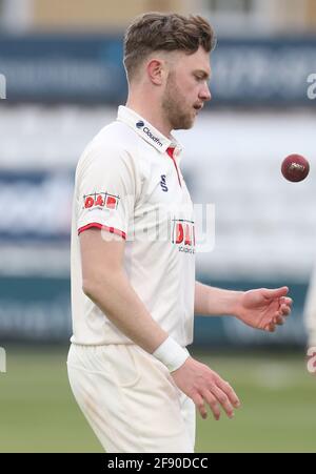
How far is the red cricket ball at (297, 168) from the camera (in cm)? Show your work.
Endpoints: (280, 168), (309, 168)
Physical span ≈ 12.6 cm
Span in the image = 309 - 280 = 29 px
Focal length ≈ 2960 px
Depth = focal length · physical span / span in the image = 2960 · 12.6 / 29 = 1286.1 cm
